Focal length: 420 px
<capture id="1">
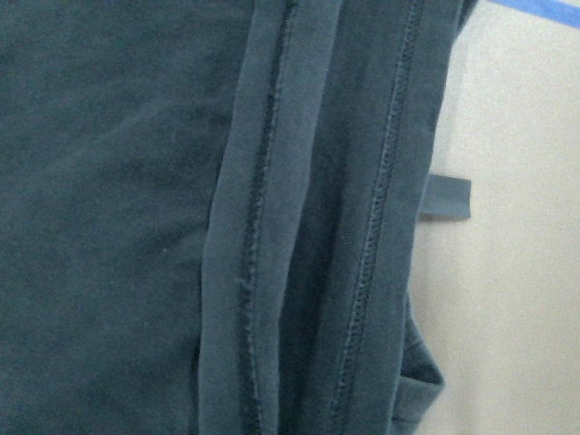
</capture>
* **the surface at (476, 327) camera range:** 16.8 centimetres
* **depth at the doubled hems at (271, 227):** 15.1 centimetres
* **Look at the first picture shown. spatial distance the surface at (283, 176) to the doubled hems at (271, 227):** 2.0 centimetres
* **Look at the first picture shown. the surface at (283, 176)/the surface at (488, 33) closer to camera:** the surface at (283, 176)
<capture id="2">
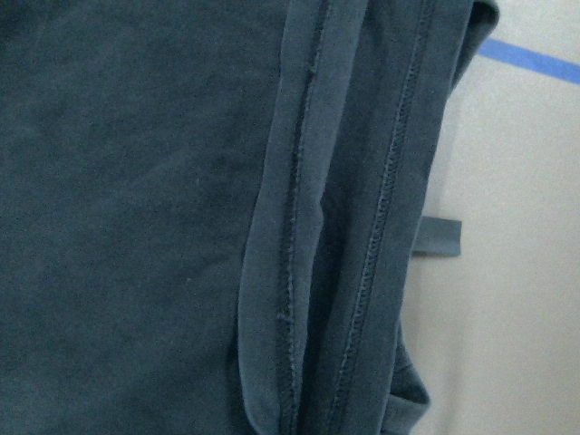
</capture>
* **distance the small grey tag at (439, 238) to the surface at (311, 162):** 6.8 centimetres
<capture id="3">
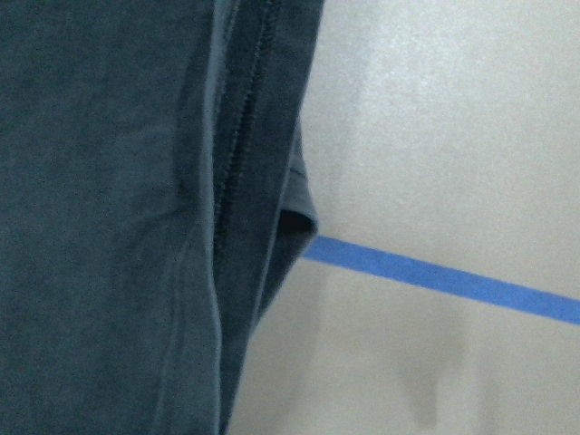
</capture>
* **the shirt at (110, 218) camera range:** 13.8 centimetres
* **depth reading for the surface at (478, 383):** 16.2 centimetres
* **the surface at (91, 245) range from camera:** 13.7 centimetres
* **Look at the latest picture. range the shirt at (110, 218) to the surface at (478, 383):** 14.9 centimetres
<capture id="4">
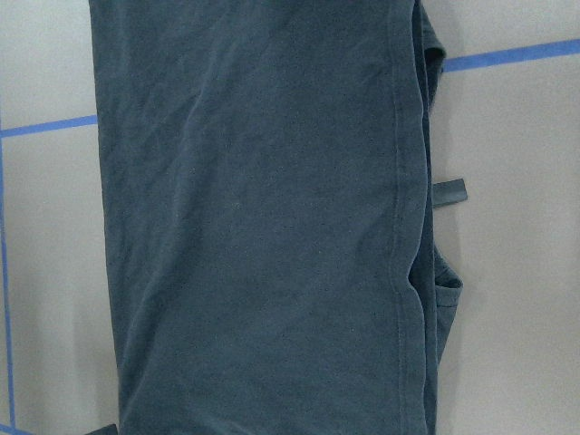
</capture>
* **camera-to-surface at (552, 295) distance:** 29.4 centimetres
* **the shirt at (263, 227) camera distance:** 38.3 centimetres
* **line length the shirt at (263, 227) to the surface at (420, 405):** 19.6 centimetres
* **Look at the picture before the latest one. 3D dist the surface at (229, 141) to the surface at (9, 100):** 7.5 centimetres
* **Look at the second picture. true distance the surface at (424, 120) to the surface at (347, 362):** 11.0 centimetres
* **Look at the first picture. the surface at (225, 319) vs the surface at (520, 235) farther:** the surface at (520, 235)
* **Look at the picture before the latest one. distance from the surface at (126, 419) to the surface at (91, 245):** 5.7 centimetres
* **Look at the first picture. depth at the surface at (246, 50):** 16.0 centimetres
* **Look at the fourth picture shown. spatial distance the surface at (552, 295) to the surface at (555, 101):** 13.5 centimetres
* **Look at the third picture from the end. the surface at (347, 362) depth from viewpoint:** 17.4 centimetres
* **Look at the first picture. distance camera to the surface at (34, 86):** 15.1 centimetres
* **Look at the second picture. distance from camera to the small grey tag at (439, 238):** 18.9 centimetres
